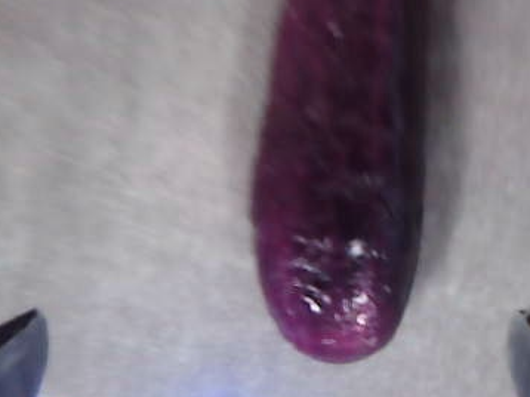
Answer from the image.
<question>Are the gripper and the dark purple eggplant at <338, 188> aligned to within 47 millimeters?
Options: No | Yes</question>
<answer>Yes</answer>
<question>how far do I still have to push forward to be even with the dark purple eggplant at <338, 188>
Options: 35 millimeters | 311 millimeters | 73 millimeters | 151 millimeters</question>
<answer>35 millimeters</answer>
